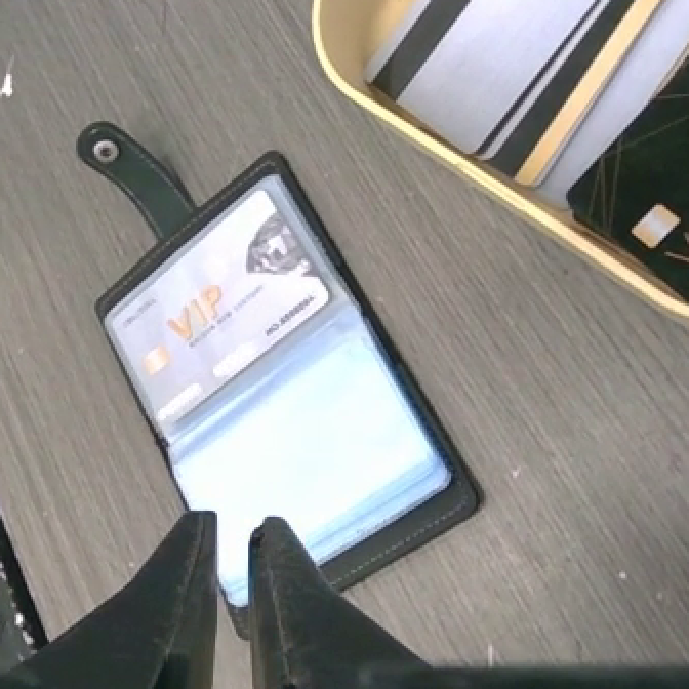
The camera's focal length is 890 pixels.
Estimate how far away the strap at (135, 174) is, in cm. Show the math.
True size ≈ 5.3 cm
Endpoints: (88, 126), (183, 223)
Size in the image = sqrt((183 - 88)^2 + (223 - 126)^2) = 136 px
Depth = focal length * true size / size in the image = 890 * 5.3 / 136 = 34.7 cm
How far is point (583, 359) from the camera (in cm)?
28.0
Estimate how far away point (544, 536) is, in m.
0.283
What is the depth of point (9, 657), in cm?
40.3
